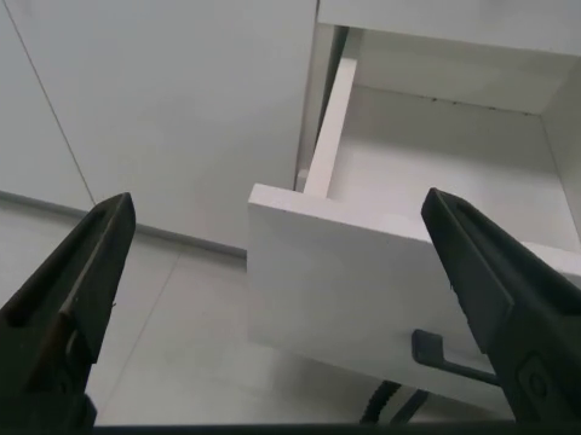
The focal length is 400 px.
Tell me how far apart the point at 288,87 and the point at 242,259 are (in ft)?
1.532

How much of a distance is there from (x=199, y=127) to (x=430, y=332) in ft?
1.272

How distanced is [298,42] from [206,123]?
0.557ft

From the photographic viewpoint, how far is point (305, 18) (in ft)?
1.337

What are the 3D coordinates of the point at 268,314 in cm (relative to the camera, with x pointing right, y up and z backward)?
(-2.0, -8.4, -33.9)

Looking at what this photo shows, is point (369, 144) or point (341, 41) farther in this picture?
point (369, 144)

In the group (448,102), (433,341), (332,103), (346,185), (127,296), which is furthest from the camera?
(127,296)

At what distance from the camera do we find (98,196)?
0.692 meters

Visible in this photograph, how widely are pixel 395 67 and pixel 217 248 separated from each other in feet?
1.584

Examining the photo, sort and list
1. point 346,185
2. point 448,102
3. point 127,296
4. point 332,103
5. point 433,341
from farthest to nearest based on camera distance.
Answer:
point 127,296 > point 448,102 > point 346,185 > point 332,103 > point 433,341

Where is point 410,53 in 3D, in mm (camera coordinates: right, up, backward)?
(170, 234, -581)

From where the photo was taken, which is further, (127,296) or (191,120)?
(127,296)

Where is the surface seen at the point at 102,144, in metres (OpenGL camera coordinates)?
(-0.297, 0.116, -0.596)

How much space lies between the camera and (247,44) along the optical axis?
0.438 meters

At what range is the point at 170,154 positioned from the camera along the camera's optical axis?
58.3 centimetres

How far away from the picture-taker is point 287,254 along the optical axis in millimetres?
265

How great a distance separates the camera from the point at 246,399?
673 mm

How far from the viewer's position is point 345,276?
27.1cm

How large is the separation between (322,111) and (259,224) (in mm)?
290

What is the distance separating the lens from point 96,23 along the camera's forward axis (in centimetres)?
44.9

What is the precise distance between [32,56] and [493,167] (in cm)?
63.5

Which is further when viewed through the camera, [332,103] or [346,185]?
[346,185]

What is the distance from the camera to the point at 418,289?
26.7 cm
